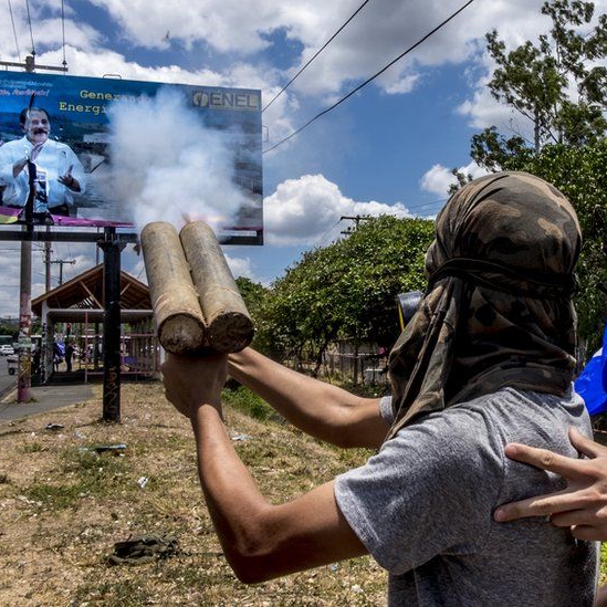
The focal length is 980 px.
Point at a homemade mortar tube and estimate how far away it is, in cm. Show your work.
Position in the image: (171, 290)
Edges: (156, 221), (187, 353)
Span in the image = √((187 - 156)² + (353 - 221)²) = 136 px
True span ≈ 26.1 cm
Depth = focal length · true span / span in the image = 980 · 26.1 / 136 = 188.1 cm
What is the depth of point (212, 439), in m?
1.622
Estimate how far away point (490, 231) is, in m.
1.507
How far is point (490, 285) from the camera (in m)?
1.508
